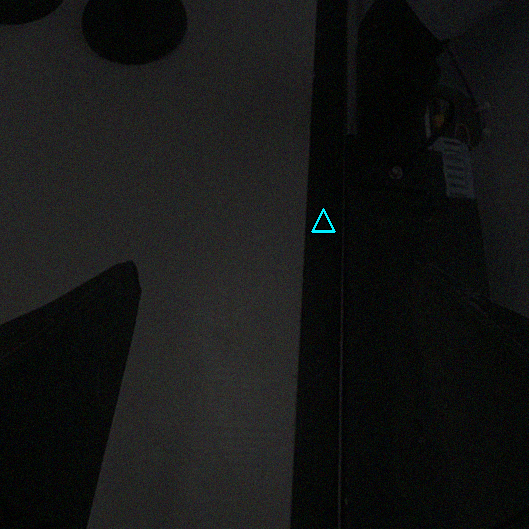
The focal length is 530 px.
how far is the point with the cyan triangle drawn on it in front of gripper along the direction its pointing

Around 22.8 centimeters.

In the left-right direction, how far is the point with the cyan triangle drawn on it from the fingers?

4.3 centimeters right.

